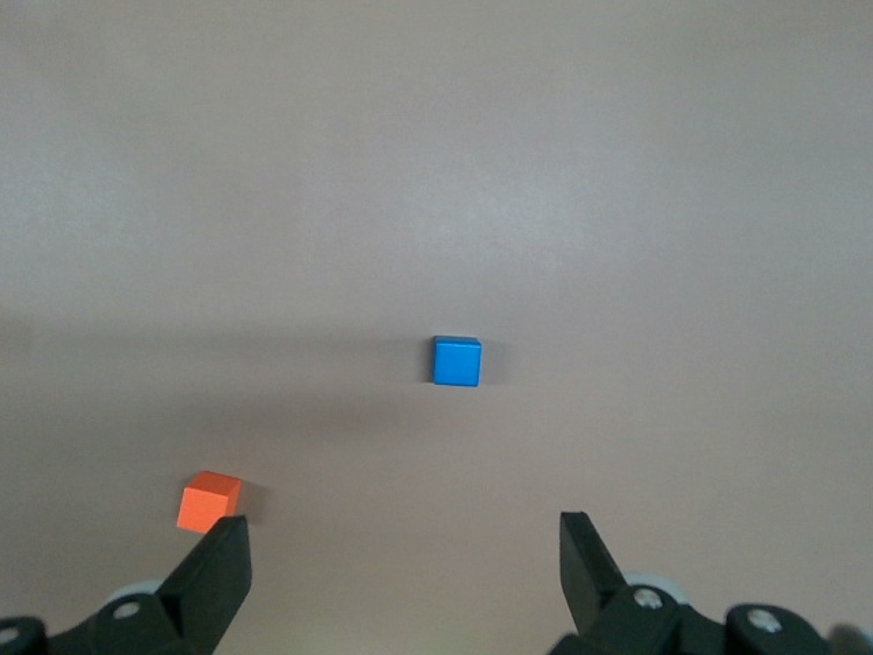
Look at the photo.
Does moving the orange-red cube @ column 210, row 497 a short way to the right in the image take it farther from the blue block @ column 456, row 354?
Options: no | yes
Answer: no
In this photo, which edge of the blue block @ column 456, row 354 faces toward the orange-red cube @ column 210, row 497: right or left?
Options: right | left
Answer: left
